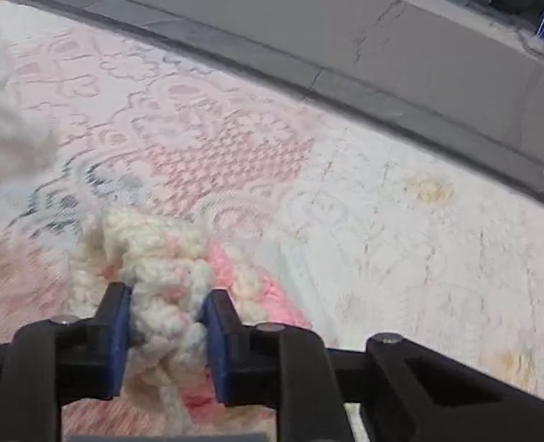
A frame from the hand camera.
- Depth of pixel 217,75 from the viewer?
1. 51 centimeters
2. 29 centimeters
- 1.
- Range to pixel 296,85?
1. 252 centimeters
2. 421 centimeters
3. 151 centimeters
- 3.
- Pixel 407,31 — depth?
1. 21 centimeters
2. 148 centimeters
3. 78 centimeters
4. 41 centimeters
- 2.
- In the actual world, pixel 539,314 is how far from pixel 4,11?
1. 61 centimeters
2. 187 centimeters
3. 106 centimeters
4. 330 centimeters
- 1.
- camera to pixel 539,314 distance pls
1. 37 centimeters
2. 107 centimeters
3. 22 centimeters
4. 63 centimeters
- 1.
- How far are pixel 57,27 and pixel 296,85 from each other?
1. 25 centimeters
2. 106 centimeters
3. 52 centimeters
4. 12 centimeters
- 2.
- What depth does the camera see pixel 4,11 at?
1. 113 centimeters
2. 77 centimeters
3. 35 centimeters
4. 52 centimeters
- 4.
- How much more depth does pixel 302,87 have than pixel 57,27?
1. 218 centimeters
2. 99 centimeters
- 2.
